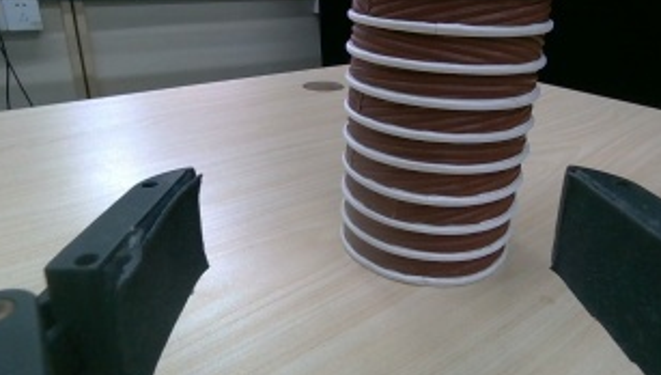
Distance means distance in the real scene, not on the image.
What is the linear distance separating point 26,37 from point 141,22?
0.324 metres

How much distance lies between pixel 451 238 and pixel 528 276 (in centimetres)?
5.0

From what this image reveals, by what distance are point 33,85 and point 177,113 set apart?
3.985 ft

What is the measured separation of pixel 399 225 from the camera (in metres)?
0.207

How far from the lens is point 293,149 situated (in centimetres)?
36.6

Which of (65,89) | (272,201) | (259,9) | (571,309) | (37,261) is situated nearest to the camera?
(571,309)

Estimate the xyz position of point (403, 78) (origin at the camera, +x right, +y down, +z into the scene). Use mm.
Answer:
(29, -43, 183)

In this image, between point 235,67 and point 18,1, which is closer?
point 18,1

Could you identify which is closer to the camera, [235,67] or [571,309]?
[571,309]

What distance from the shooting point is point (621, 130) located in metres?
0.424

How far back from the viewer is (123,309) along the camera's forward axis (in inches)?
2.73

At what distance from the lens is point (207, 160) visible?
34.4 cm

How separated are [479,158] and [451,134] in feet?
0.058

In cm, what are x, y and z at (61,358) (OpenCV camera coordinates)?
(-3.8, 2.4, 6.7)

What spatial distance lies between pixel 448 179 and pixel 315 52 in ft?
5.873

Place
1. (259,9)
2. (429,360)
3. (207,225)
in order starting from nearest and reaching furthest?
(429,360), (207,225), (259,9)

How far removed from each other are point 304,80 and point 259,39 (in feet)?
4.143

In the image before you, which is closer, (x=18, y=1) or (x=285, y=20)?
(x=18, y=1)

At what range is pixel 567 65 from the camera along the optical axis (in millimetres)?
813

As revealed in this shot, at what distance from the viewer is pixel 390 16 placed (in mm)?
178

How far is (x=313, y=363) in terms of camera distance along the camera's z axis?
17.6cm

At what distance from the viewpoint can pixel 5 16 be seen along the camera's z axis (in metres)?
1.254

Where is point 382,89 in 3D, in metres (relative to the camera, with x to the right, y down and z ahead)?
(0.021, -0.040, 0.190)
